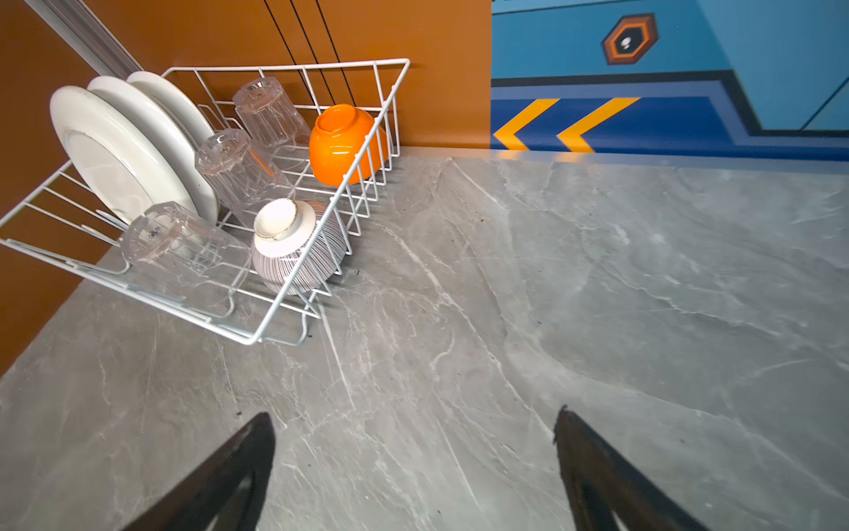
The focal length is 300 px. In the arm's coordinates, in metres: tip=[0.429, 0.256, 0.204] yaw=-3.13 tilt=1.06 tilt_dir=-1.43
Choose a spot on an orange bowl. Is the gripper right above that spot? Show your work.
Orange bowl: pixel (343, 124)
Going straight down, the gripper lands at: (460, 451)
Gap right in the picture ≈ -0.112 m
Gap up in the picture ≈ 0.330 m
Picture right, in the arm's axes = (cos(yaw), sin(yaw)) = (cos(-3.13), sin(-3.13)) = (-1.000, -0.012)
Picture up, in the arm's axes = (-sin(yaw), cos(yaw)) = (0.012, -1.000)
Move = gap right × picture right + gap up × picture up = -0.112 × (-1.000, -0.012) + 0.330 × (0.012, -1.000) = (0.116, -0.329) m
Target = tip + move = (0.429, 0.256) + (0.116, -0.329) = (0.545, -0.073) m
Length of the move = √(0.116² + (-0.329)²) = 0.349 m
Lined up (within 0.02 m)? 0.349 ≥ 0.02, so no
